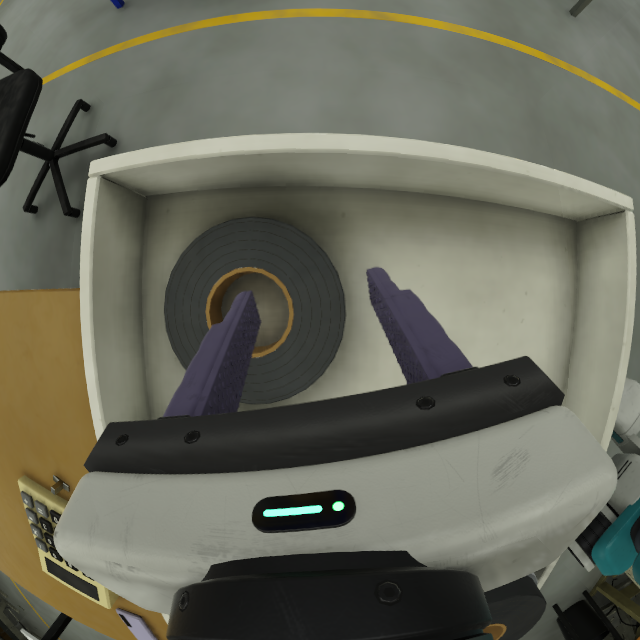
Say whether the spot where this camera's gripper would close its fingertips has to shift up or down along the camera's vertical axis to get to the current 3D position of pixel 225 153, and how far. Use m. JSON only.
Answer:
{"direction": "up", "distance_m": 0.089}

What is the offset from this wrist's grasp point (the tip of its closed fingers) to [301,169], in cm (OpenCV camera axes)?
(-0.8, -9.0, 0.0)

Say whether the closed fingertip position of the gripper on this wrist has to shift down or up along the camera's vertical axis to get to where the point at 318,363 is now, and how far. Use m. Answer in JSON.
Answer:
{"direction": "down", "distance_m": 0.048}

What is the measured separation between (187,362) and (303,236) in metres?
0.133

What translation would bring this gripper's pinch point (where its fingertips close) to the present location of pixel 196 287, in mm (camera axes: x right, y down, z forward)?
(-89, -9, 23)

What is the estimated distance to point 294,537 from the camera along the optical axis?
4.6 cm

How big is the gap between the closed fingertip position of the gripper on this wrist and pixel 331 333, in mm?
38

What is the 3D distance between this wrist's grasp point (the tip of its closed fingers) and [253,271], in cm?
5.2

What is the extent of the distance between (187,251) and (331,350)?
134mm

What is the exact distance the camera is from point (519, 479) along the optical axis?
1.78 inches

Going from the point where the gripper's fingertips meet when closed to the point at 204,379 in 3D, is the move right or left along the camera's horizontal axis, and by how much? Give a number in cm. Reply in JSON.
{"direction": "left", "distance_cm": 3.9}

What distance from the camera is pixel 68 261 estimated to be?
1026 mm

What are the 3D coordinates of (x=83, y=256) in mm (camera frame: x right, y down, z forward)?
(-172, -46, 185)

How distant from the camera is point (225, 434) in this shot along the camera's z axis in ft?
0.240

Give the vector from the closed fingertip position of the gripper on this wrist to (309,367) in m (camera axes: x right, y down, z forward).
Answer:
(-0.003, 0.051, 0.028)

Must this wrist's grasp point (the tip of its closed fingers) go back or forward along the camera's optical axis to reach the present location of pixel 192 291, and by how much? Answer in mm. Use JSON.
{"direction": "forward", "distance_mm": 24}

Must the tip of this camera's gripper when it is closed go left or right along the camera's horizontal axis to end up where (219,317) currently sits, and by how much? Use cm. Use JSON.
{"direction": "left", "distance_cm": 7.7}

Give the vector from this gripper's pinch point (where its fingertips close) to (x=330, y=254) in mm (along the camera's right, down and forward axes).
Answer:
(14, -37, 46)

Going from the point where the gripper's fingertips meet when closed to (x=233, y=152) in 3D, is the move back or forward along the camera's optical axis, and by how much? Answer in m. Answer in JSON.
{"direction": "back", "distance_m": 0.031}

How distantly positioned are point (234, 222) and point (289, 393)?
0.135m
